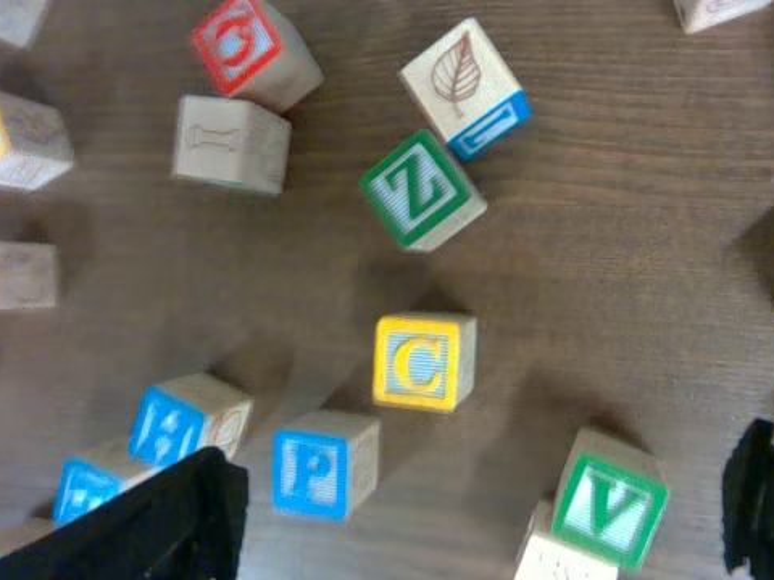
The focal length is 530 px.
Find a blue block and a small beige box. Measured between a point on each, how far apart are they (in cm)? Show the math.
Blue block: at (312, 461), depth ≈ 19.2 cm
Small beige box: at (233, 137), depth ≈ 19.7 cm
Difference across the image ≈ 12.5 cm
Depth difference = 19.7 - 19.2 = 0.5 cm
Total distance = √(difference across the image² + depth difference²) = √(12.5² + 0.5²) = 12.5 cm
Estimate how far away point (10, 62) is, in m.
0.260
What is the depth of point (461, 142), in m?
0.184
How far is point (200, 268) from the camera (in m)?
0.237
